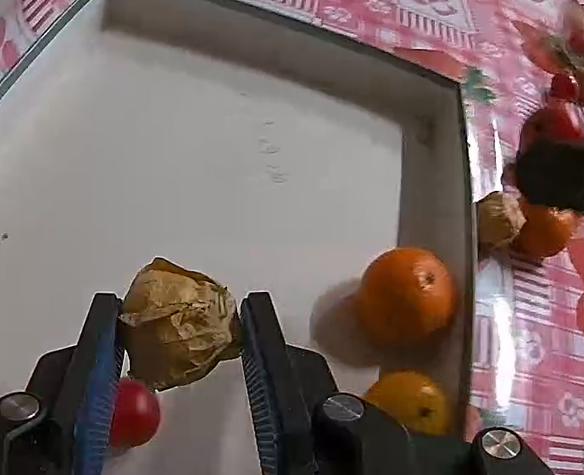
Could you estimate how much farther the point at (397, 283) is from the camera than the brown papery husk fruit at (178, 341)? (Unit: millimeters) No need to be exact. Just the number. 92
Need depth of the white tray at (136, 137) from the camera. (Unit: millimeters) No need to be exact. Just the number. 234
Estimate the camera's range to the red tomato at (137, 413). (Unit: millimeters) No need to be exact. Just the number. 153
distance from the red tomato at (137, 413) to the white tray at (136, 137)? (Unit: millimeters) No need to be exact. Just the number. 133
